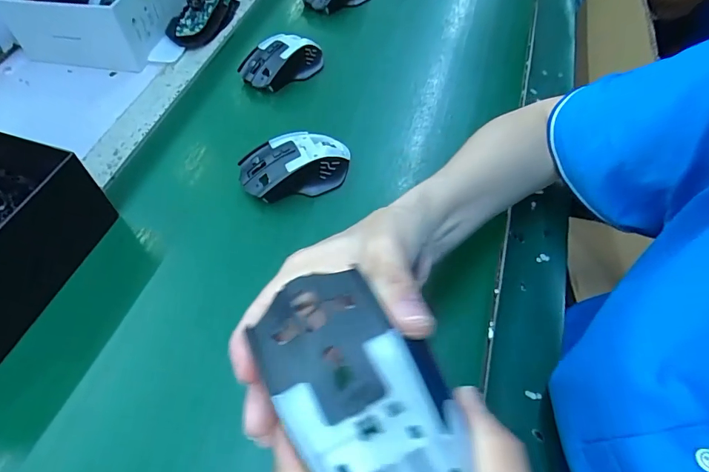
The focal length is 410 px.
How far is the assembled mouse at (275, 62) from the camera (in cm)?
53.0
